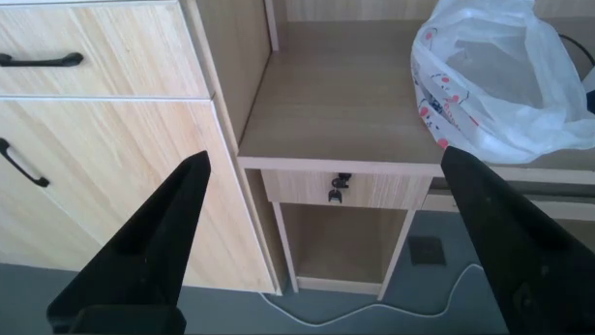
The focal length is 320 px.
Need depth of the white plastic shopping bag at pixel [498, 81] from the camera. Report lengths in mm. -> Its depth is about 525mm.
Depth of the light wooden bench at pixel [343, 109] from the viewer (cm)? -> Roughly 53.1cm from the viewpoint.
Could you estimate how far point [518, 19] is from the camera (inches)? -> About 20.0in.
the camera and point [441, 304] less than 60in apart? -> yes
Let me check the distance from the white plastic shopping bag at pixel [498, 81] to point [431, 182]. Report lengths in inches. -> 8.3in or so.
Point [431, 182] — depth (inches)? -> Point [431, 182] sits about 19.5in away.
